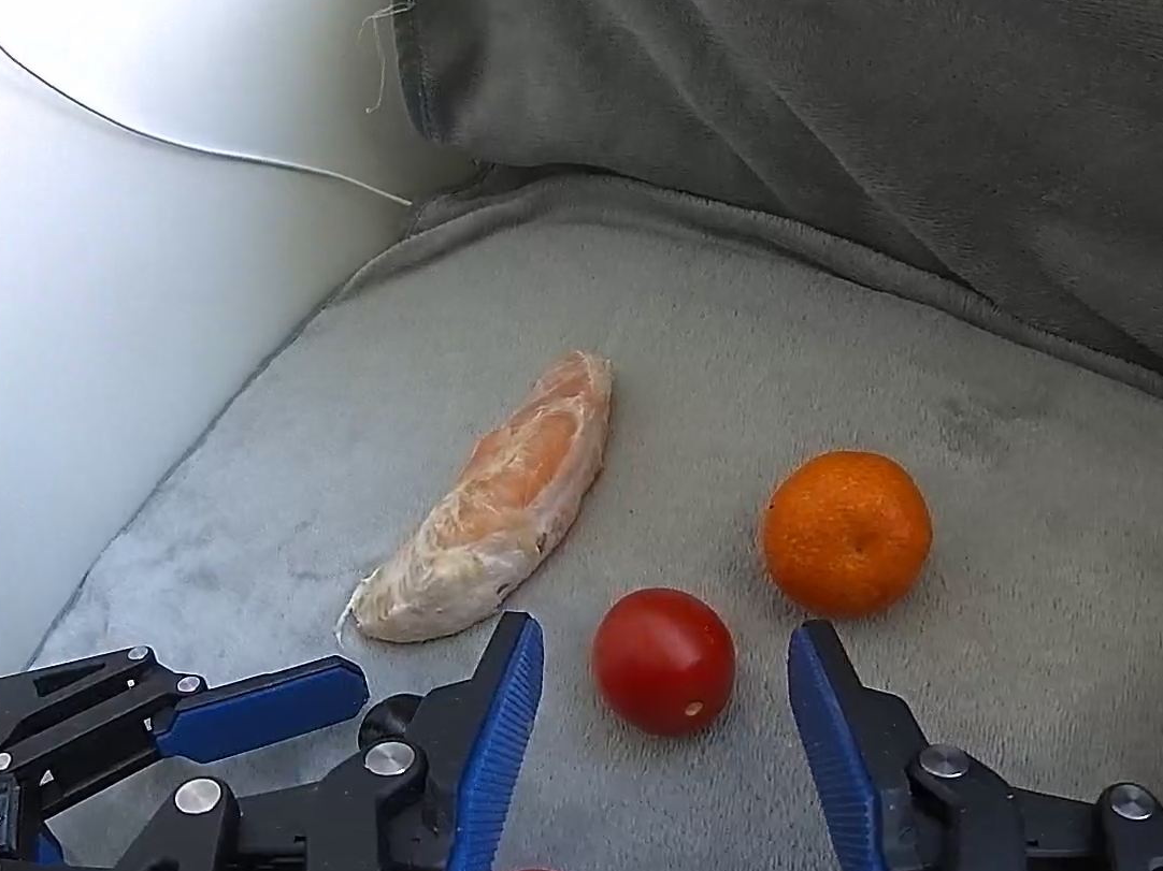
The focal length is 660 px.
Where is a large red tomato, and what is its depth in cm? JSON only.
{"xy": [663, 652], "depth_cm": 12.8}
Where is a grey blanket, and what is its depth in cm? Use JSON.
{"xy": [855, 52], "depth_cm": 14.9}
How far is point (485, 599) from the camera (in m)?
0.17
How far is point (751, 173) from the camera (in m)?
0.23
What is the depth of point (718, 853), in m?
0.12
